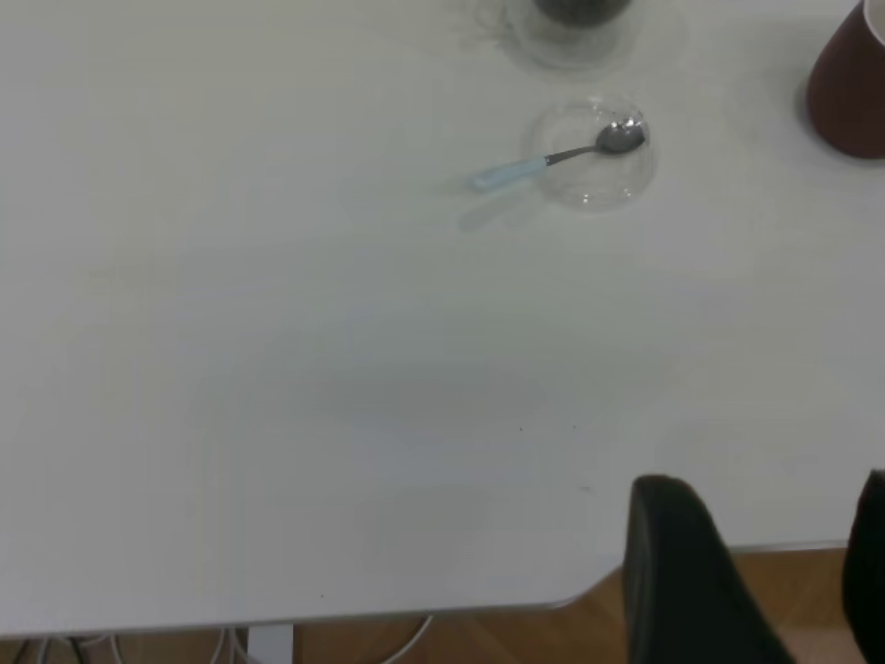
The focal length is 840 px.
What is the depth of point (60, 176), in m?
0.546
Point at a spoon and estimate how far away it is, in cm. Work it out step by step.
Location: (622, 137)
Opposite edges: (473, 186), (643, 130)
Apparent size = √((643 − 473)² + (186 − 130)²) = 179 px
Physical size ≈ 12.1 cm
Distance = focal length × physical size ÷ apparent size = 840 × 12.1 ÷ 179 = 56.8 cm
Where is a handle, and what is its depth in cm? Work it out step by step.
Location: (499, 176)
Opposite edges: (472, 186), (545, 159)
Apparent size = √((545 − 472)² + (186 − 159)²) = 78 px
Physical size ≈ 5.2 cm
Distance = focal length × physical size ÷ apparent size = 840 × 5.2 ÷ 78 = 56.0 cm
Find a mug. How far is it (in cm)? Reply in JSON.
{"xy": [846, 83], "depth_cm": 53.5}
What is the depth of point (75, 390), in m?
0.486
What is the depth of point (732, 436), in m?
0.481
